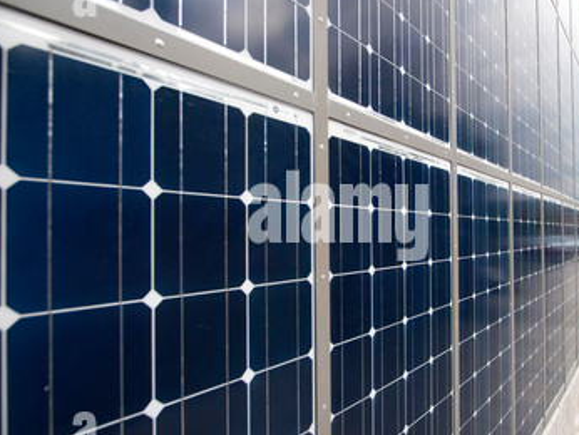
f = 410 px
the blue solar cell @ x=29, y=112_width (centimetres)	12.5
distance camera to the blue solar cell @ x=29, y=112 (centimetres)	40.2
